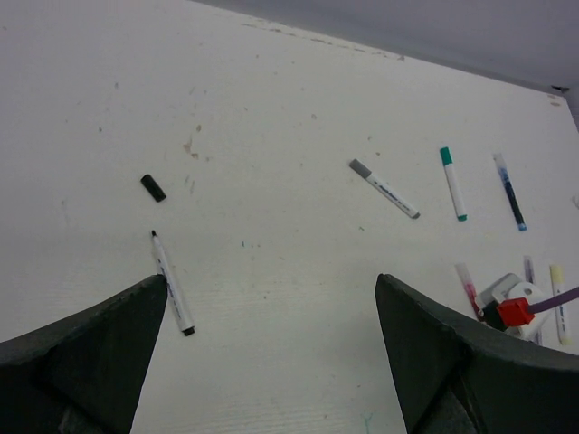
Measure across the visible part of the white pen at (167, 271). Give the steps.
True span ≈ 11.1 cm
Edge pixels: (154, 231), (189, 334)
Apparent span = √((189 − 154)² + (334 − 231)²) = 109 px
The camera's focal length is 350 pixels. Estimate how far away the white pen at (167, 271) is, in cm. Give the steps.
Depth = focal length × true span ÷ apparent span = 350 × 11.1 ÷ 109 = 35.6 cm
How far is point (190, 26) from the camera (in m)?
0.471
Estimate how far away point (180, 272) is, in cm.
36.4
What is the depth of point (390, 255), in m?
0.466
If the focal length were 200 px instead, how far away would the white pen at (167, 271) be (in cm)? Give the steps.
Depth = focal length × true span ÷ apparent span = 200 × 11.1 ÷ 109 = 20.4 cm
